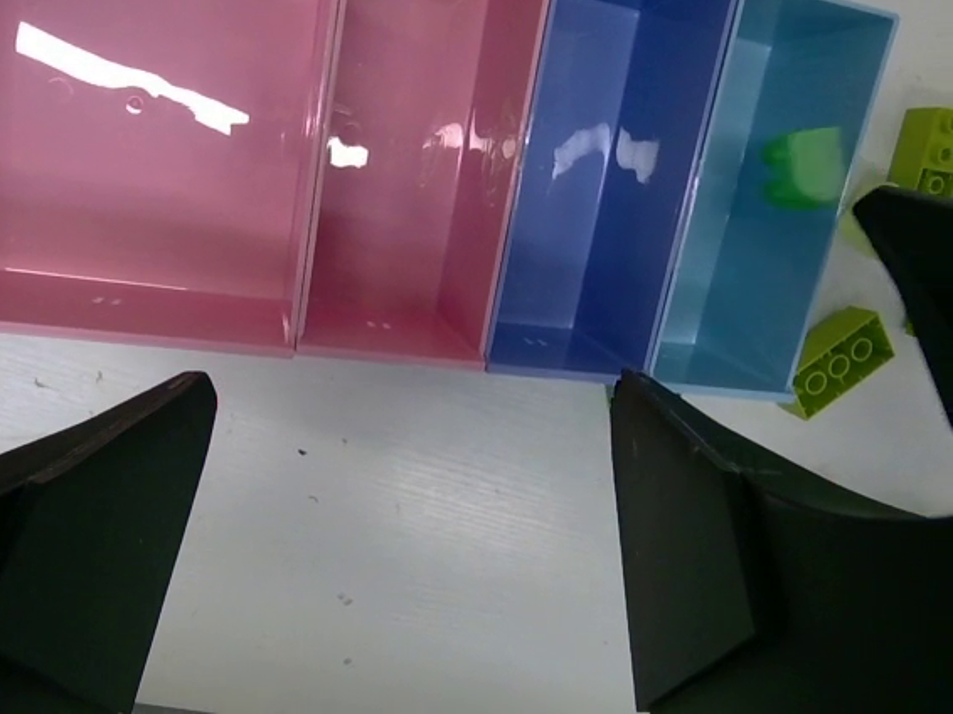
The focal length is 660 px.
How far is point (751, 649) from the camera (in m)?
0.079
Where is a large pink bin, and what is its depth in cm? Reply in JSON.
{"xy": [441, 24], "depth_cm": 29.6}
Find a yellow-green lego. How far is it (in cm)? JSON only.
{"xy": [921, 167], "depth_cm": 34.8}
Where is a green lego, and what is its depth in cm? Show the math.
Location: (805, 159)
Opposite edges: (801, 132), (808, 207)
Apparent span = √((808 − 801)² + (207 − 132)²) = 75 px
Real span ≈ 3.5 cm
Distance from the camera = focal length × real span ÷ apparent span = 660 × 3.5 ÷ 75 = 30.8 cm
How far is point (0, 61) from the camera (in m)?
0.265
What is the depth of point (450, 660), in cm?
38.2
